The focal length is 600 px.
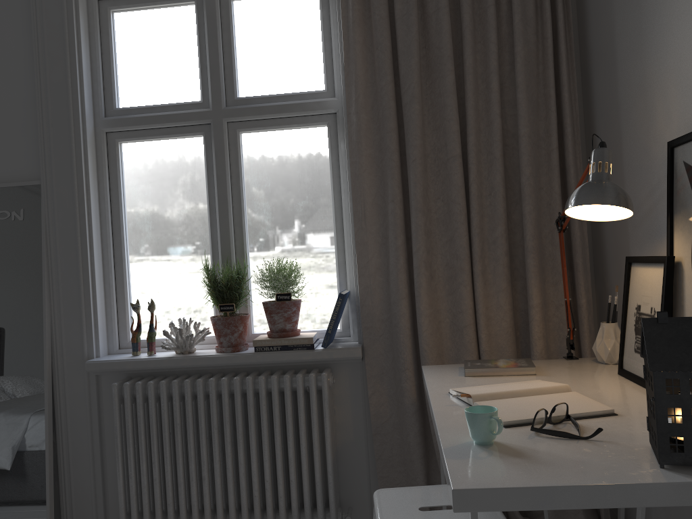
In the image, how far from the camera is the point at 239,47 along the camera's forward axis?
8.20 ft

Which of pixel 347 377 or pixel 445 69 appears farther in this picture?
pixel 347 377

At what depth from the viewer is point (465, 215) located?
2.16 meters

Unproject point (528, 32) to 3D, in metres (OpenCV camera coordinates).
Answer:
(0.66, -0.81, 2.17)

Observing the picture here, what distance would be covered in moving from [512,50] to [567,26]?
0.20 metres

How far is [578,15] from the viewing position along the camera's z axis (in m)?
2.26

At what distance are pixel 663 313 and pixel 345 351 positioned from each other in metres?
1.37

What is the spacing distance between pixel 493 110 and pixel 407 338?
883 mm

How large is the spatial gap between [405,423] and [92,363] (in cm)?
123

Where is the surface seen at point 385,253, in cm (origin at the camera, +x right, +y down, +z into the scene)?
(15, -1, 223)

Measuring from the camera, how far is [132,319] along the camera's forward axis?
243 centimetres

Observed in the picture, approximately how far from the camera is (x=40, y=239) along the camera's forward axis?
2.40 m

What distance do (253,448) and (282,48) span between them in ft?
5.25

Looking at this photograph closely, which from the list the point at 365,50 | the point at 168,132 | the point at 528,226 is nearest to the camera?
the point at 528,226

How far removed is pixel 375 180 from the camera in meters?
2.24

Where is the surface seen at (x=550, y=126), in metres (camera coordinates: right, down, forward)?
(0.74, -0.47, 2.16)

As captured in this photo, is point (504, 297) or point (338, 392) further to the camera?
point (338, 392)

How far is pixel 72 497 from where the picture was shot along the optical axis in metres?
2.40

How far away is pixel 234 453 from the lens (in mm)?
2283

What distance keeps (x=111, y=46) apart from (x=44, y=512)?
190 centimetres

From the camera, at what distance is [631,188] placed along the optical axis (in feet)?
6.10

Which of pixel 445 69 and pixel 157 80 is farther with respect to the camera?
pixel 157 80

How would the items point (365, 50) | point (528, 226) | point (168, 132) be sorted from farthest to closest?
point (168, 132) → point (365, 50) → point (528, 226)
